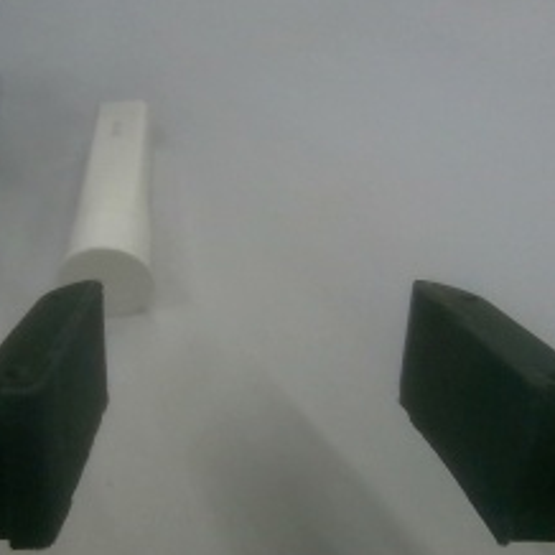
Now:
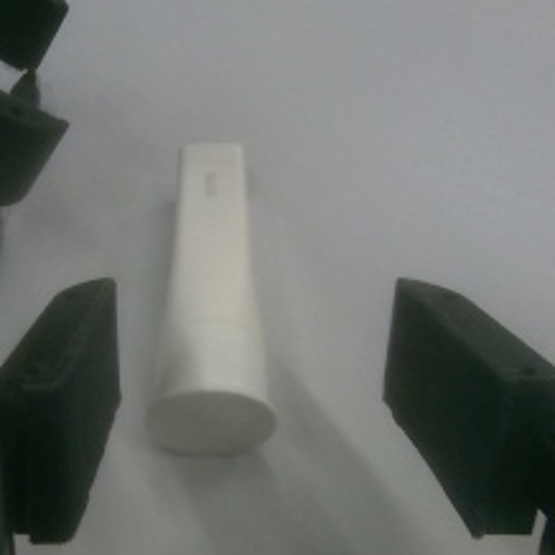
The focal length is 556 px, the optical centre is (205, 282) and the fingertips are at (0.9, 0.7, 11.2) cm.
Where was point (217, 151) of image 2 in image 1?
[125, 106]
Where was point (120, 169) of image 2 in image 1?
[55, 133]
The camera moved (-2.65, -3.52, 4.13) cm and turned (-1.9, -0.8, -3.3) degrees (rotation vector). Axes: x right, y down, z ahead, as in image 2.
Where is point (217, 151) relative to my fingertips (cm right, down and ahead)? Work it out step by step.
Match in image 1: (125, 106)
Lens distortion: small
With the camera's turn undone = (125, 106) rotated by (1.9, 0.8, 3.3) degrees = (143, 82)
Shift in x = 143 - 217 = -74 px
Pixels from centre = 143 - 205 = -62 px
Depth = (focal length * move right - pixels from centre * move ahead) / shift = (556 * (-2.65) - (-62) * 4.13) / (-74) = (-1473.4 - (-256.06)) / (-74) = -1217.34 / (-74) = 16.5 cm
Right of the camera = (x - centre x) * depth / focal length = (217 - 205) * 16.5 / 556 = 0.4 cm
Down from the camera = (y - centre y) * depth / focal length = (151 - 282) * 16.5 / 556 = -3.9 cm
From the fingertips = (right, down, depth) - fingertips = (0.4, -3.9, 16.5) - (0.9, 0.7, 11.2) = (-0.5, -4.6, 5.3) cm
If I closed now, would that point be between the fingertips? no
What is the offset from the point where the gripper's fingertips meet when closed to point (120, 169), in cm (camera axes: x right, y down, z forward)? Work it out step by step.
Match in image 1: (55, 133)
Lens distortion: small
With the camera's turn undone = (55, 133) rotated by (1.9, 0.8, 3.3) degrees = (71, 105)
Shift in y = 105 - 169 = -64 px
Pixels from centre = 105 - 282 = -177 px
Depth = (focal length * move down - pixels from centre * move ahead) / shift = (556 * (-3.52) - (-177) * 4.13) / (-64) = (-1957.12 - (-731.01)) / (-64) = -1226.11 / (-64) = 19.2 cm
Right of the camera = (x - centre x) * depth / focal length = (120 - 205) * 19.2 / 556 = -2.9 cm
Down from the camera = (y - centre y) * depth / focal length = (169 - 282) * 19.2 / 556 = -3.9 cm
From the fingertips = (right, down, depth) - fingertips = (-2.9, -3.9, 19.2) - (0.9, 0.7, 11.2) = (-3.8, -4.6, 8.0) cm
If I closed now, would that point be between the fingertips? no
